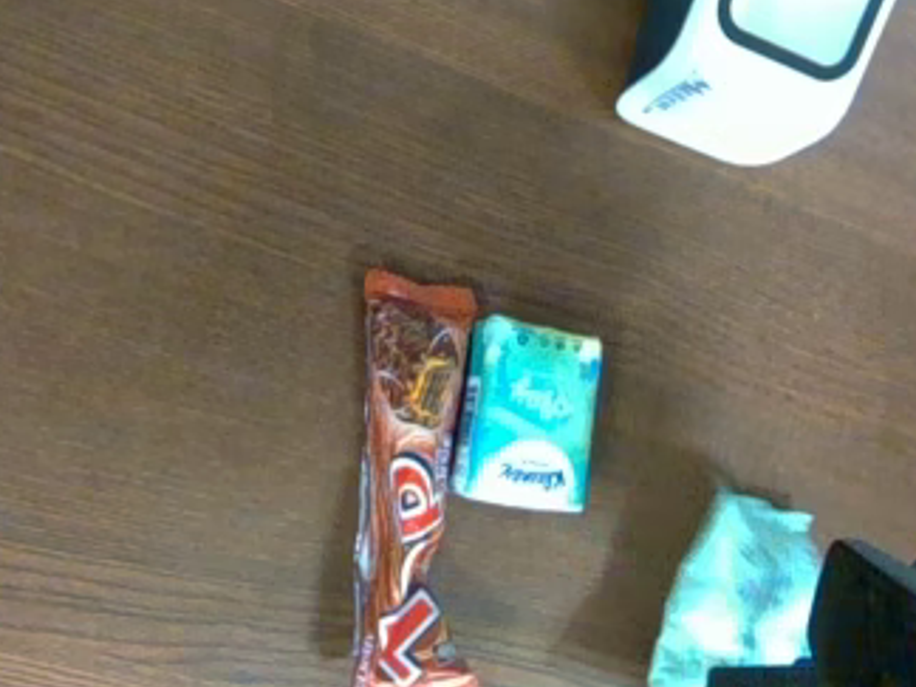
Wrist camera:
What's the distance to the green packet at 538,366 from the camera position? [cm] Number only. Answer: 38
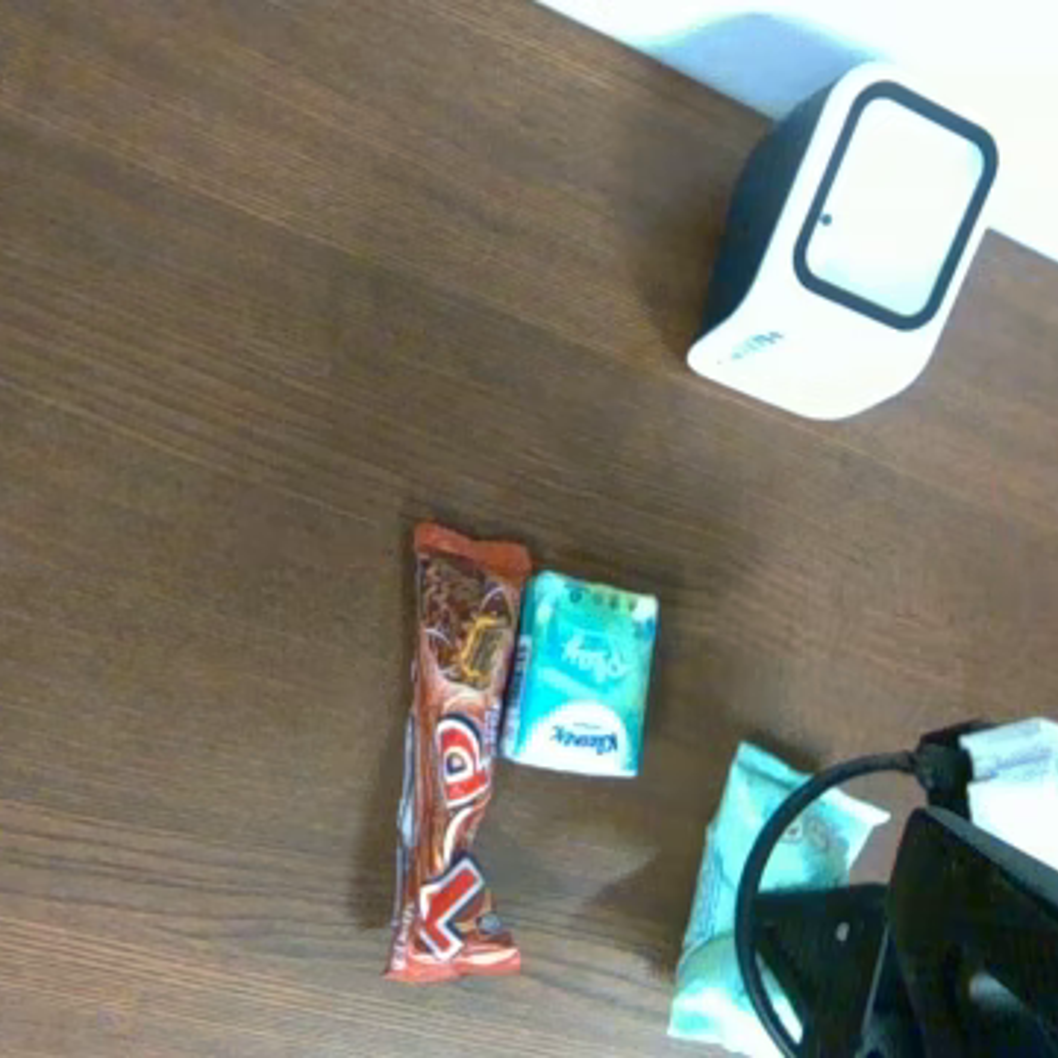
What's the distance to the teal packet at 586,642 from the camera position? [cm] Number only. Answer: 38
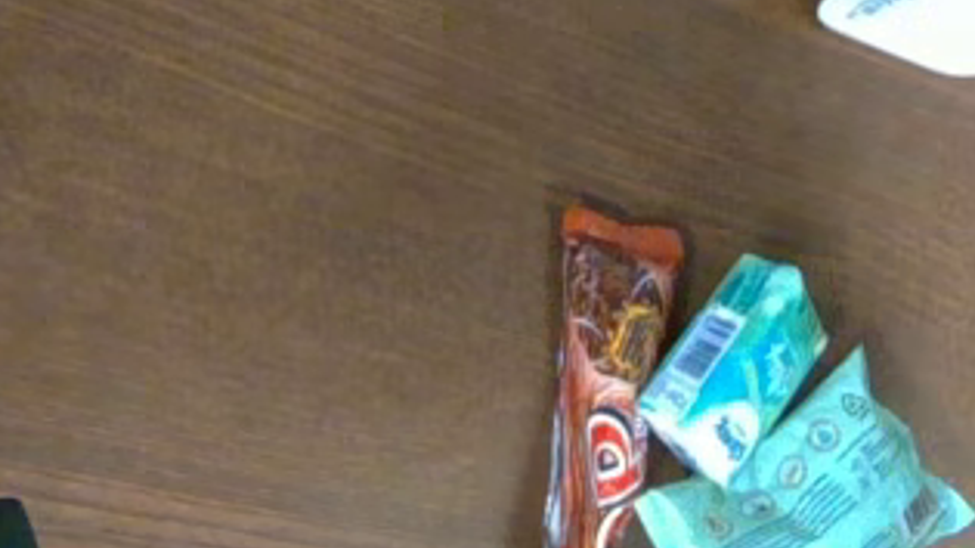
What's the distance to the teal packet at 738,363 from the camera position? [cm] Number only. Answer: 38
